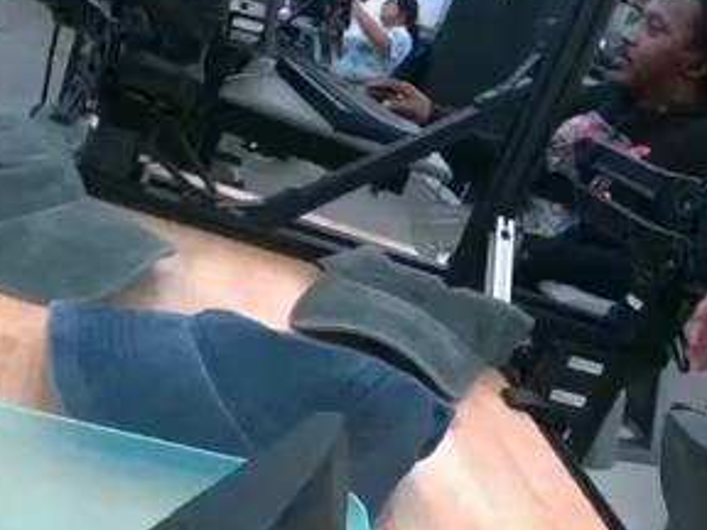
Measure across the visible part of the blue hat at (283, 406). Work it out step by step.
True size ≈ 20.3 cm
Opposite edges: (46, 328), (426, 454)
Size in pixels = √((426 - 46)² + (454 - 328)²) = 400 px
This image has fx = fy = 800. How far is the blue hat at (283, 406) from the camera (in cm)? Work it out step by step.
Depth = focal length · true size / size in pixels = 800 · 20.3 / 400 = 40.6 cm
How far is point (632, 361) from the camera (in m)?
0.937
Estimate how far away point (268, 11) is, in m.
0.577
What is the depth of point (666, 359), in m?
0.963
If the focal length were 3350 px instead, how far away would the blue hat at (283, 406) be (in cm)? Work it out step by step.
Depth = focal length · true size / size in pixels = 3350 · 20.3 / 400 = 170.0 cm
